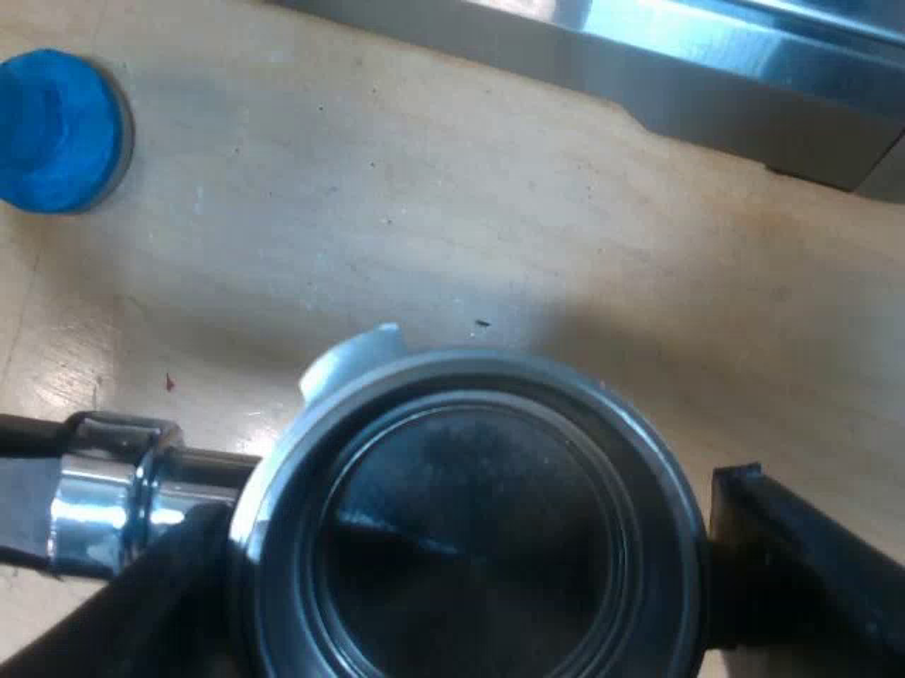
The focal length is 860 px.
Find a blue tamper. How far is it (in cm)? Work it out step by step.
Location: (57, 130)
Opposite edges: (67, 52), (67, 213)
Apparent size = 213 − 52 = 161 px
Physical size ≈ 4.9 cm
Distance = focal length × physical size / apparent size = 860 × 4.9 / 161 = 26.2 cm
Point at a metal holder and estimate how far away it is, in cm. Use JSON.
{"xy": [482, 565], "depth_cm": 11.7}
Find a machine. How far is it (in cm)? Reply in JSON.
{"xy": [679, 64], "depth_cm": 20.3}
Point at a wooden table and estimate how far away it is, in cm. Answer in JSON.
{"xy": [424, 211], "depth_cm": 26.3}
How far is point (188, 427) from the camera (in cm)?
27.4
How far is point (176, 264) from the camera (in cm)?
27.5
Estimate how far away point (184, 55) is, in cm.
27.5
